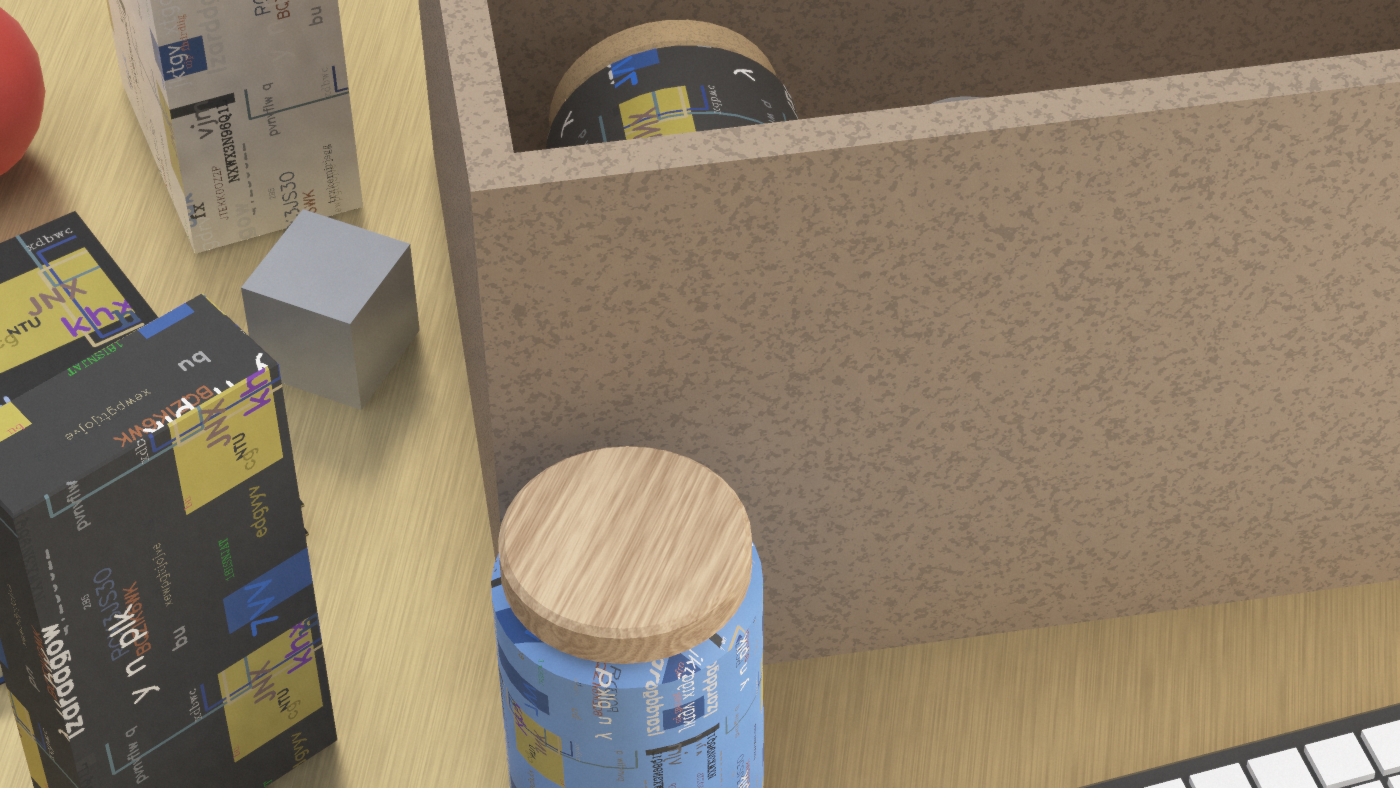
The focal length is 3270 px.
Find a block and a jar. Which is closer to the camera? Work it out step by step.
Block: at (333, 307), depth ≈ 110.1 cm
Jar: at (629, 627), depth ≈ 89.3 cm
Comparison: 89.3 < 110.1
Closer to the camera: jar
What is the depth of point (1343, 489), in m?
1.03
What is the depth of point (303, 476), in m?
1.10
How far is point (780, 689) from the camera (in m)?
1.04
